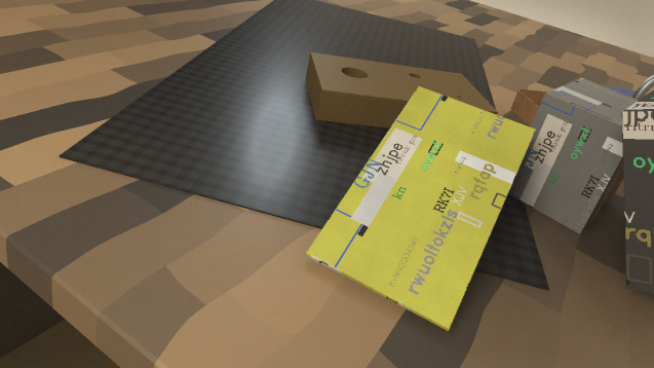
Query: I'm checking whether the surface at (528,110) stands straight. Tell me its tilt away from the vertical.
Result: About 0 degrees
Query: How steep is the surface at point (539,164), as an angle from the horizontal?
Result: About 90 degrees
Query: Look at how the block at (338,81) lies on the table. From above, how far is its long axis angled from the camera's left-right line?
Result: About 8 degrees
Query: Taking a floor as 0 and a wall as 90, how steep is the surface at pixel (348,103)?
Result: About 90 degrees
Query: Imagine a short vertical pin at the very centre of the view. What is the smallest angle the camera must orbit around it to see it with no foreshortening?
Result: About 33 degrees
